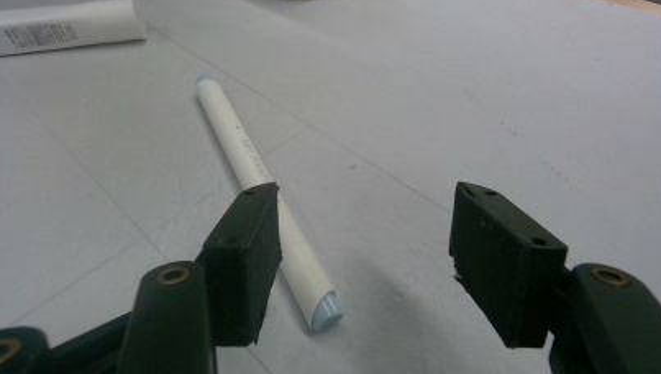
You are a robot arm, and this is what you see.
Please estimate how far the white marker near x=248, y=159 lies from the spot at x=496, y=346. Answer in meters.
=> 0.117
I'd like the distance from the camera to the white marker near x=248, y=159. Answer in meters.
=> 0.154
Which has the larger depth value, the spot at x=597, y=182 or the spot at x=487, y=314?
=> spot at x=597, y=182
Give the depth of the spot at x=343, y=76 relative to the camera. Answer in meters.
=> 0.215
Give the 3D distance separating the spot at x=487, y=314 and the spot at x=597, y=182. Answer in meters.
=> 0.127
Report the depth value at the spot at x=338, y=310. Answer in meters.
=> 0.114
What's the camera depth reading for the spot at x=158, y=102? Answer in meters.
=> 0.194
